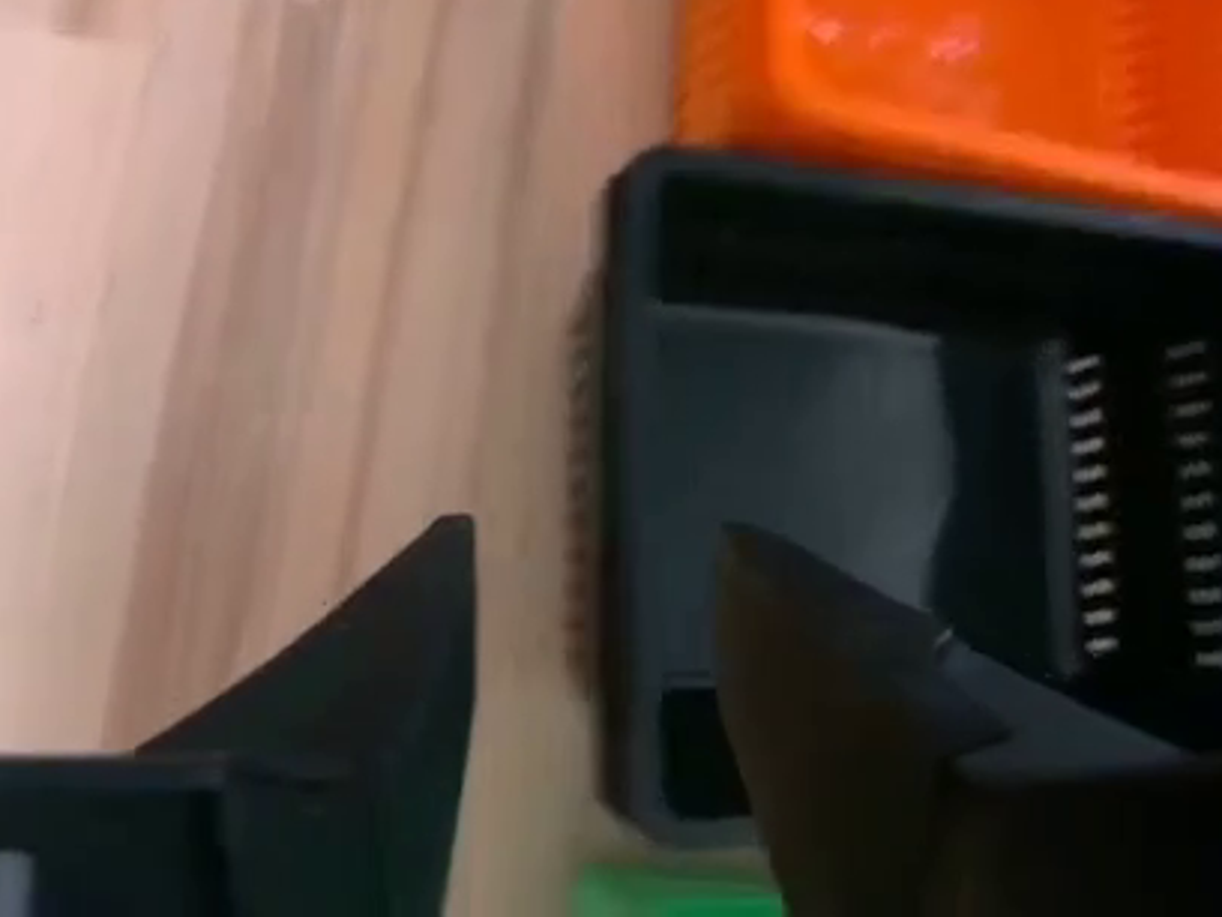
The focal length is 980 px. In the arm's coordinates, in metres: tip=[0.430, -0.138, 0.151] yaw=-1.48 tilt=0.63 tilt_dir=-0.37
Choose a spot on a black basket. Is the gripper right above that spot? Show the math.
Black basket: pixel (947, 379)
Where the gripper would land: (372, 564)
Gap right in the picture ≈ 0.140 m
Gap up in the picture ≈ 0.048 m
Picture right, in the arm's axes = (cos(yaw), sin(yaw)) = (cos(-1.48), sin(-1.48)) = (0.091, -0.996)
Picture up, in the arm's axes = (-sin(yaw), cos(yaw)) = (0.996, 0.091)
Move = gap right * picture right + gap up * picture up = 0.140 * (0.091, -0.996) + 0.048 * (0.996, 0.091) = (0.061, -0.135) m
New position = tip + move = (0.430, -0.138) + (0.061, -0.135) = (0.491, -0.273) m
Distance to move = sqrt(0.061^2 + (-0.135)^2) = 0.148 m
Lined up (within 0.02 m)? 0.148 >= 0.02, so no
